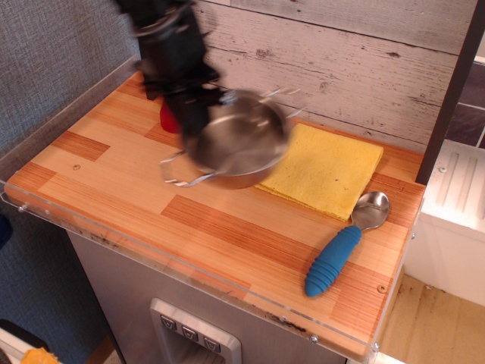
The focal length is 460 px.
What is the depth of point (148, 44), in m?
0.379
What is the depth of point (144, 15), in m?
0.358
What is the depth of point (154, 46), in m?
0.377
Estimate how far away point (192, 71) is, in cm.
38.6
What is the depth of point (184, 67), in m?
0.393
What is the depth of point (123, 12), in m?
0.368
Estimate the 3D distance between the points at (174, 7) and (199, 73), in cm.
5.9
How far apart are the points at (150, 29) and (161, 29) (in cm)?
0.8
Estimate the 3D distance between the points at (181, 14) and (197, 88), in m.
0.062
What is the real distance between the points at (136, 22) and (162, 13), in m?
0.022
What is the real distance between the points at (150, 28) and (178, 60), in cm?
3.6
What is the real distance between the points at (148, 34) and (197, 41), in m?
0.052
